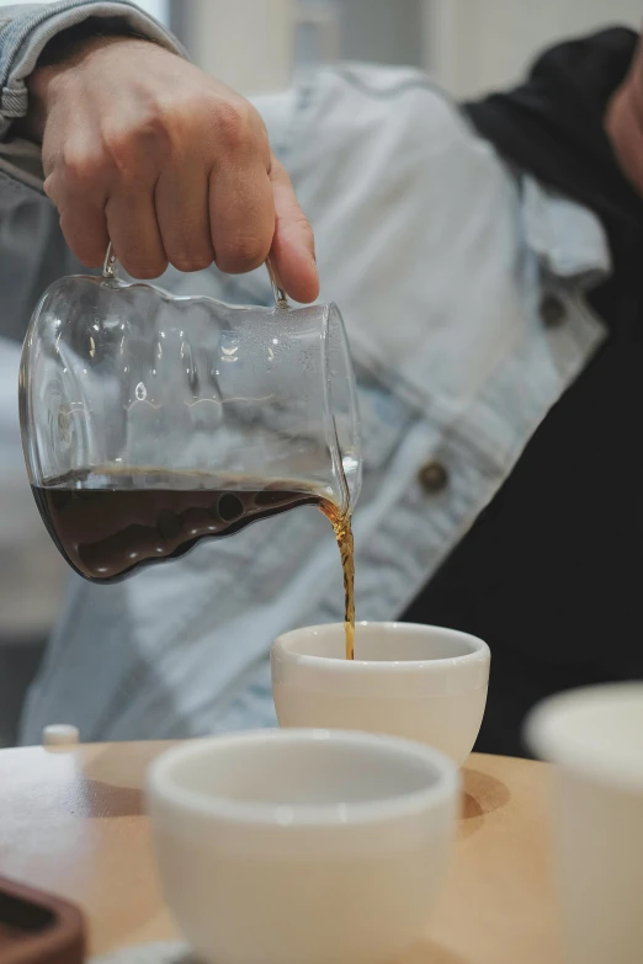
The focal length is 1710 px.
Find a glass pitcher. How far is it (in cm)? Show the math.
Position in the image: (180, 419)
Edge pixels: (22, 429), (355, 406)
Span in the image = √((355 - 22)² + (429 - 406)²) = 334 px
Physical span ≈ 12.6 cm
Depth = focal length · physical span / span in the image = 1710 · 12.6 / 334 = 64.5 cm
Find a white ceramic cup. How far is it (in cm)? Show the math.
Position in the image: (384, 682)
Edge pixels: (274, 670), (485, 692)
Span in the image = √((485 - 274)² + (692 - 670)²) = 212 px
Physical span ≈ 7.6 cm
Depth = focal length · physical span / span in the image = 1710 · 7.6 / 212 = 61.3 cm
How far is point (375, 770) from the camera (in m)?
0.498
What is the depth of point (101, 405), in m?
0.646
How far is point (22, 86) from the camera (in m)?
0.747
